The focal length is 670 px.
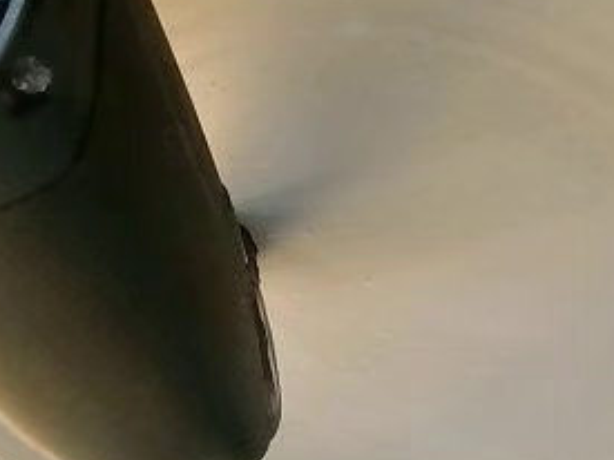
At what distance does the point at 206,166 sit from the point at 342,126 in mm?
41

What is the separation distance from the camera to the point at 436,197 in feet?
0.38

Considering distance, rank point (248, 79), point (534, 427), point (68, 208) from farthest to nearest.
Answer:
point (534, 427) → point (248, 79) → point (68, 208)

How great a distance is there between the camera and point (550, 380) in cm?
14.2

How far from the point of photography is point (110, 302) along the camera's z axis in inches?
2.39

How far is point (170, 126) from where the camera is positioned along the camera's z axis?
59mm

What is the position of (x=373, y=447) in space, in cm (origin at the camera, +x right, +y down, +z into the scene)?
(1.6, 5.3, 16.5)

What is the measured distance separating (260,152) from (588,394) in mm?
87

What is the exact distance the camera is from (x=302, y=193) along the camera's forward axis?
0.11m

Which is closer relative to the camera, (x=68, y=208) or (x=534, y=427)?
(x=68, y=208)

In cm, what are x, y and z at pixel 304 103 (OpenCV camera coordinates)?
(-0.1, -1.9, 10.0)

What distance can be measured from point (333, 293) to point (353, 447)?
5.5cm

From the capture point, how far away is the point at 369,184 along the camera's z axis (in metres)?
0.11

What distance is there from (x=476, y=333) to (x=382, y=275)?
0.080 ft

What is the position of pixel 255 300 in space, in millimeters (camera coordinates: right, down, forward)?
(-7, 9, 89)

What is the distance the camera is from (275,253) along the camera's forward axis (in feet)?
0.40

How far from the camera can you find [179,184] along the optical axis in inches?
2.41

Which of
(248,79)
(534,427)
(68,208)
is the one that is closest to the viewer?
(68,208)

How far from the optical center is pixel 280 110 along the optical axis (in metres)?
0.10

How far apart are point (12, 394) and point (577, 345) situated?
10.7cm

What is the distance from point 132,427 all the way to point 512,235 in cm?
7.5
